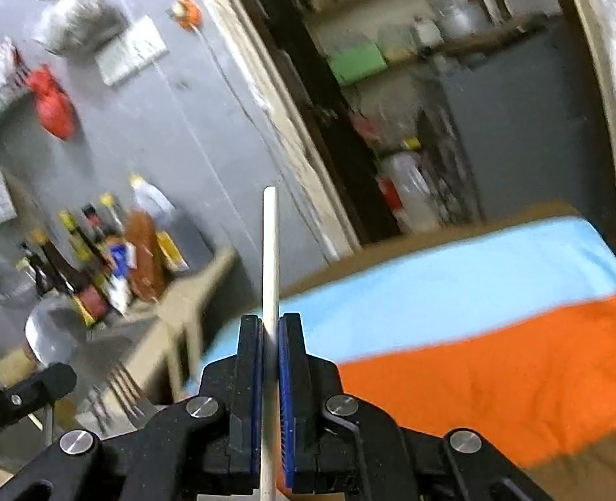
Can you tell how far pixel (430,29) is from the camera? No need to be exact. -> Approximately 1.6 metres.
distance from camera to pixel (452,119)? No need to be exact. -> Around 1.0 metres.
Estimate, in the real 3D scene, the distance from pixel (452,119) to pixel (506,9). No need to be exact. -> Estimated: 0.9 metres.
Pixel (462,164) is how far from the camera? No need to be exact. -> Approximately 1.2 metres.
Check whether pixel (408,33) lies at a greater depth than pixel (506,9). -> Yes.
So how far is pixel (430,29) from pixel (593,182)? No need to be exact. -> I'd say 1.1 metres.
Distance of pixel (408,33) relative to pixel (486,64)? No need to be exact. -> The distance is about 1.0 metres.
